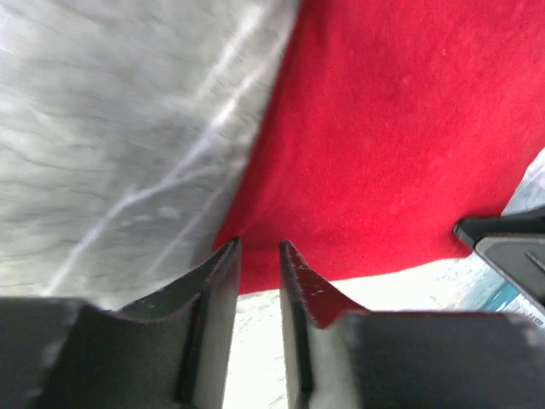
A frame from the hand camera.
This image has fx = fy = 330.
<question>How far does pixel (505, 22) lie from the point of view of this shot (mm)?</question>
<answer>152mm.</answer>
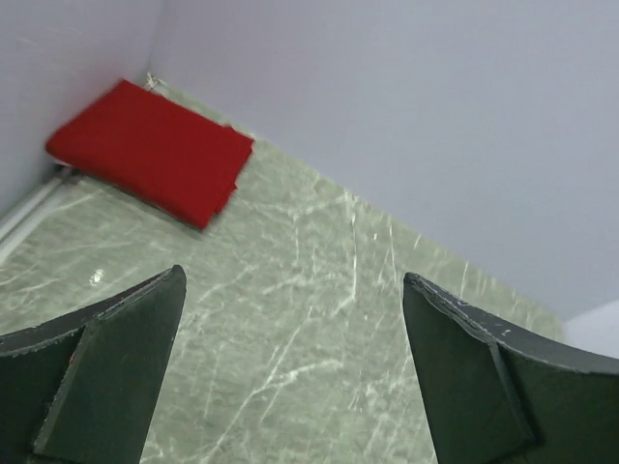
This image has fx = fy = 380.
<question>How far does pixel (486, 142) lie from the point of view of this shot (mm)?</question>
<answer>701mm.</answer>
